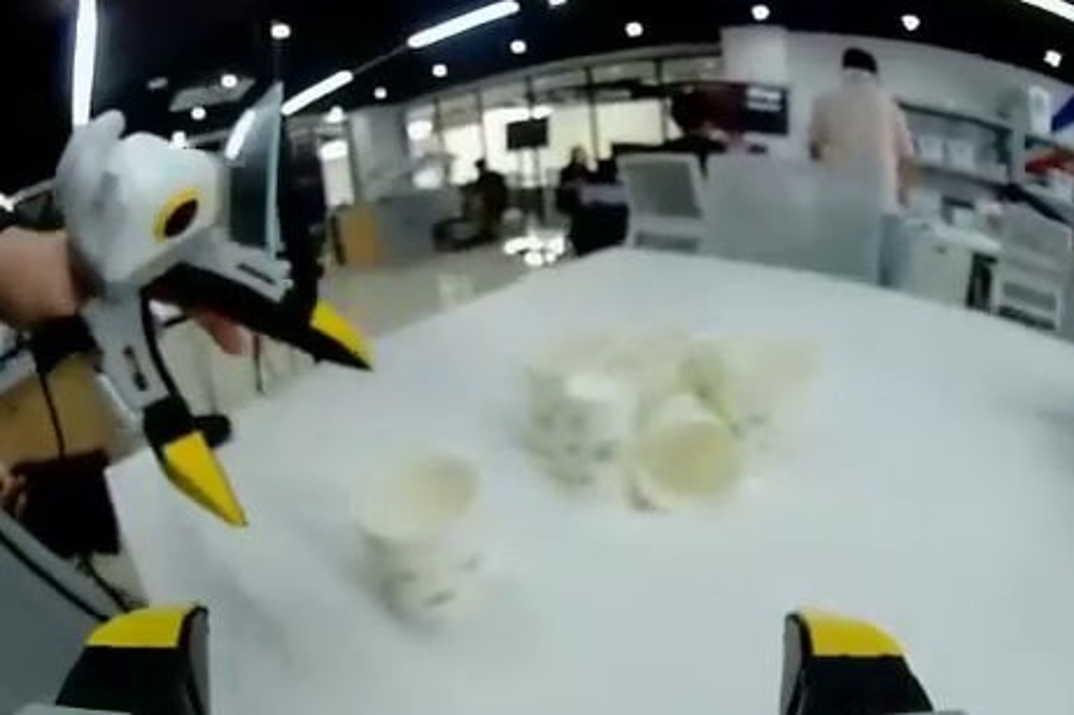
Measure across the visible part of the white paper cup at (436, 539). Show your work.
True size: about 5.8 cm
Opposite edges: (367, 542), (481, 538)
Apparent size = sqrt((481 - 367)^2 + (542 - 538)^2) = 114 px
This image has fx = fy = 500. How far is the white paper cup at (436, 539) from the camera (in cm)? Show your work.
Distance from the camera = focal length * true size / apparent size = 500 * 5.8 / 114 = 25.4 cm
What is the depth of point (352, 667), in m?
0.243
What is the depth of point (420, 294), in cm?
431.5
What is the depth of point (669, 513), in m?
0.334
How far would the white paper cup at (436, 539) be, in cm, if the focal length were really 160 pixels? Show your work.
Distance from the camera = focal length * true size / apparent size = 160 * 5.8 / 114 = 8.1 cm
